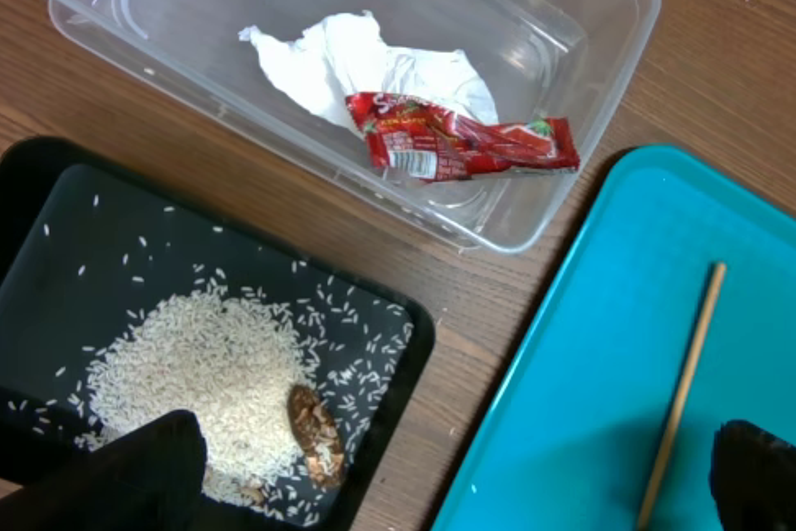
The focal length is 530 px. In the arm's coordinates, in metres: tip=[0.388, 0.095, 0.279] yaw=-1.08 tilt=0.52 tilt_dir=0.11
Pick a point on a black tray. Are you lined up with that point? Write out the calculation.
Black tray: pixel (9, 277)
Where the gripper would land: (375, 307)
Gap right in the picture ≈ -0.224 m
Gap up in the picture ≈ 0.020 m
Picture right, in the arm's axes = (cos(yaw), sin(yaw)) = (cos(-1.08), sin(-1.08)) = (0.471, -0.882)
Picture up, in the arm's axes = (-sin(yaw), cos(yaw)) = (0.882, 0.471)
Move = gap right * picture right + gap up * picture up = -0.224 * (0.471, -0.882) + 0.020 * (0.882, 0.471) = (-0.088, 0.207) m
Target = tip + move = (0.388, 0.095) + (-0.088, 0.207) = (0.300, 0.302) m
Distance to move = sqrt((-0.088)^2 + 0.207^2) = 0.225 m
Lined up (within 0.02 m)? 0.225 >= 0.02, so no
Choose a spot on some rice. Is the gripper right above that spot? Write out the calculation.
Rice: pixel (213, 340)
Where the gripper would land: (375, 307)
Gap right in the picture ≈ -0.104 m
Gap up in the picture ≈ -0.020 m
Picture right, in the arm's axes = (cos(yaw), sin(yaw)) = (cos(-1.08), sin(-1.08)) = (0.471, -0.882)
Picture up, in the arm's axes = (-sin(yaw), cos(yaw)) = (0.882, 0.471)
Move = gap right * picture right + gap up * picture up = -0.104 * (0.471, -0.882) + (-0.020) * (0.882, 0.471) = (-0.067, 0.082) m
Target = tip + move = (0.388, 0.095) + (-0.067, 0.082) = (0.321, 0.177) m
Distance to move = sqrt((-0.067)^2 + 0.082^2) = 0.106 m
Lined up (within 0.02 m)? 0.106 >= 0.02, so no
